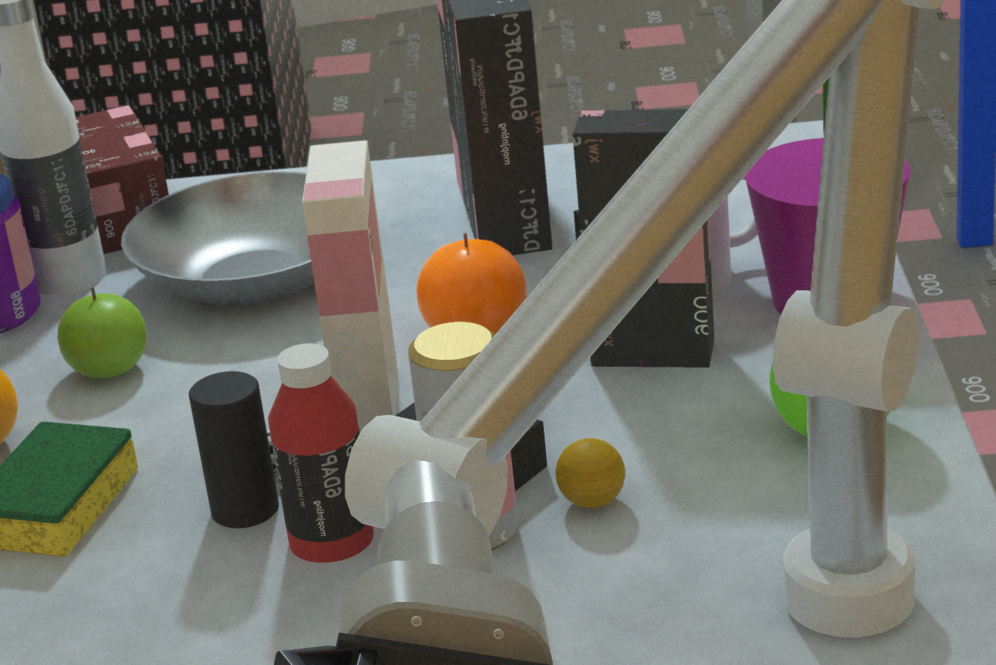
Camera distance of the spot at [213, 182]?
A) 0.85 metres
B) 1.65 metres
B)
Camera distance of the sponge at [61, 484]?
A) 1.29 metres
B) 0.76 metres
C) 2.19 metres
D) 0.45 metres
A)
Camera distance of the spot at [134, 51]?
A) 6.76 metres
B) 23.51 metres
C) 3.63 metres
D) 12.61 metres
C)
Camera distance of the cylinder at [234, 448]?
A) 2.50 metres
B) 3.52 metres
C) 1.77 metres
D) 1.26 metres
D)
Camera distance of the spot at [653, 401]?
A) 1.38 metres
B) 0.77 metres
C) 0.43 metres
D) 2.46 metres
A)
Camera distance of the bottle at [45, 161]?
A) 1.55 metres
B) 2.63 metres
C) 4.47 metres
A)
Can you tell how far the spot at [546, 68] is from the camera?
A) 0.70 metres
B) 2.38 metres
C) 4.38 metres
D) 1.29 metres
C)
What's the distance between the sponge at [61, 484] and the bottle at [45, 161]?
A) 0.16 metres
B) 0.34 metres
B)
